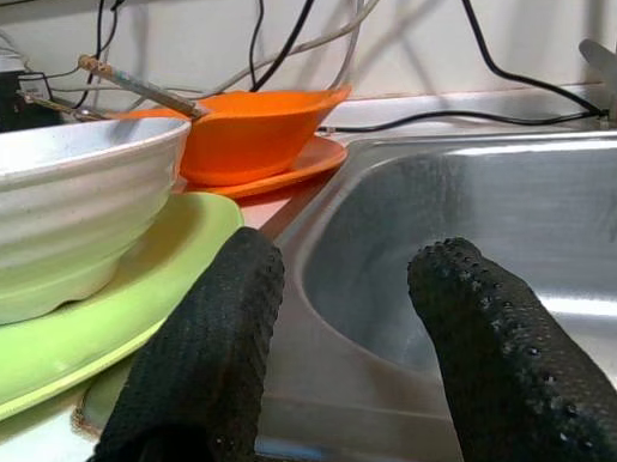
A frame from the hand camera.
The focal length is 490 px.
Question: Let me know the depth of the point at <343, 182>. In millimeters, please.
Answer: About 379 mm from the camera.

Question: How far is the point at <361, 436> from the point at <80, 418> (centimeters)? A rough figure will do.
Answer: That's roughly 8 cm.

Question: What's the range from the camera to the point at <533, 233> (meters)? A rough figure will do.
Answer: Approximately 0.46 m.

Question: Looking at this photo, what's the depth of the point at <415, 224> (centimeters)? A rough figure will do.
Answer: The camera is 45 cm from the point at <415, 224>.

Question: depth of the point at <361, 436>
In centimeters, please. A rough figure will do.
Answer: Approximately 13 cm.

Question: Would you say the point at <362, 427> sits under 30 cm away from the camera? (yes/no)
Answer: Yes

